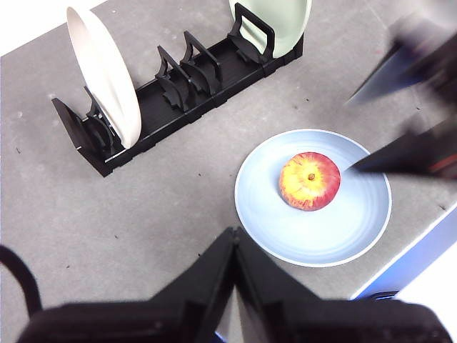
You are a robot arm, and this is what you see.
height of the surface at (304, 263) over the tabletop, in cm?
1.5 centimetres.
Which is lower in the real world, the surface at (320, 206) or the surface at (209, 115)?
The surface at (209, 115).
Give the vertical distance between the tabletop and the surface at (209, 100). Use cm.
1.9 centimetres.
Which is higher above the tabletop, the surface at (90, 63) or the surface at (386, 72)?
The surface at (386, 72).
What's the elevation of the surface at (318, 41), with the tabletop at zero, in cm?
0.0 centimetres.
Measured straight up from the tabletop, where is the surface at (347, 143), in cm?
1.9 centimetres.
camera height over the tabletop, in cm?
41.9 centimetres.
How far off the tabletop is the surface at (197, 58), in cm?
2.3 centimetres.
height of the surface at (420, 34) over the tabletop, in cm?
24.5 centimetres.
